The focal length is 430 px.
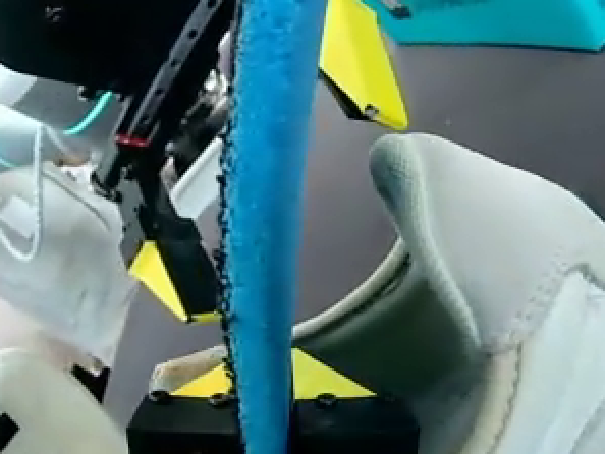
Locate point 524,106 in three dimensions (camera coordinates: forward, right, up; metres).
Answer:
(0.248, 0.148, 0.076)

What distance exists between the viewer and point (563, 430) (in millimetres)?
61

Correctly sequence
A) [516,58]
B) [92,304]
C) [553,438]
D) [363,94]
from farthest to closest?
[92,304] → [516,58] → [363,94] → [553,438]

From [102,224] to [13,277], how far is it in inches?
10.03

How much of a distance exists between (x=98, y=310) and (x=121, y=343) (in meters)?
0.260

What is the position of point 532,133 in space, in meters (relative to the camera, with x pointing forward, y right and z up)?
(0.228, 0.140, 0.054)

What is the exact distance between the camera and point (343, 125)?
50.4 cm

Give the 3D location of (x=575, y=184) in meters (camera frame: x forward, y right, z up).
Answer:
(0.182, 0.136, 0.019)

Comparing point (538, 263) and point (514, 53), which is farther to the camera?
point (514, 53)

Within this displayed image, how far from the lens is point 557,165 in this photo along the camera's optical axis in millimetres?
199

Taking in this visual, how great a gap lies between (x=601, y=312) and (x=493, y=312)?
24 millimetres

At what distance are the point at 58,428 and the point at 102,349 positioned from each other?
0.892 meters

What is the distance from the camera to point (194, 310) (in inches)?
5.79

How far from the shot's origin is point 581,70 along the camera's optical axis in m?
0.216

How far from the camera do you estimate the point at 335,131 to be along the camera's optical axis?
50.7 cm

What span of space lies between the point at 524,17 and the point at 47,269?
0.959m

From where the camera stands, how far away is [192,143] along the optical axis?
128.4 centimetres

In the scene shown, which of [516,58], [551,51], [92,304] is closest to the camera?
[551,51]

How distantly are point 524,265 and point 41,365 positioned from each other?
13.0 cm

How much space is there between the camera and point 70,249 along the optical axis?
2.829 ft

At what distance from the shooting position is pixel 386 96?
10.6 cm

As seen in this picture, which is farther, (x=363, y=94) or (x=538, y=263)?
(x=363, y=94)

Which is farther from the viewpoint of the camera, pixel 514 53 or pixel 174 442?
pixel 514 53
